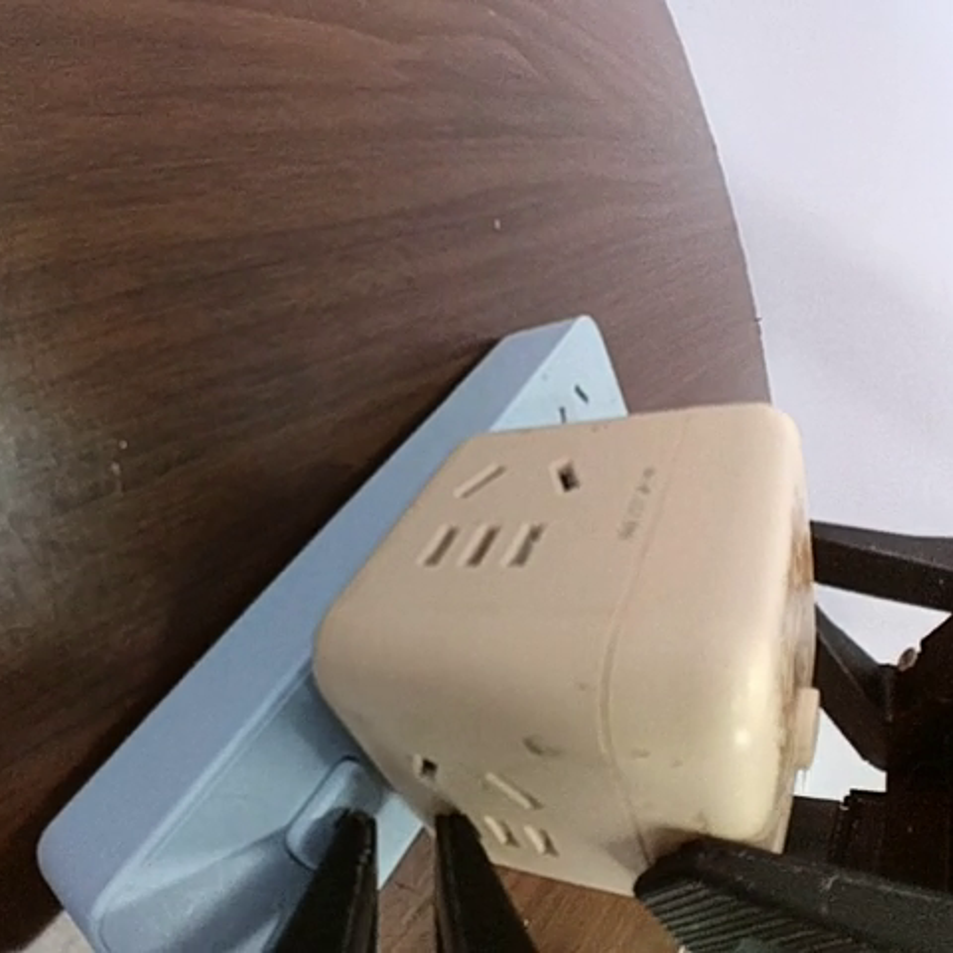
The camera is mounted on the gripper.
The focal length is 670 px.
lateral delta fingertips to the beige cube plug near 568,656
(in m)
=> right 0.016 m
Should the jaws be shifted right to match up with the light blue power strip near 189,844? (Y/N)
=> N
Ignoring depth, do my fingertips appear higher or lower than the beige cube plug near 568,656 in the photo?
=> lower
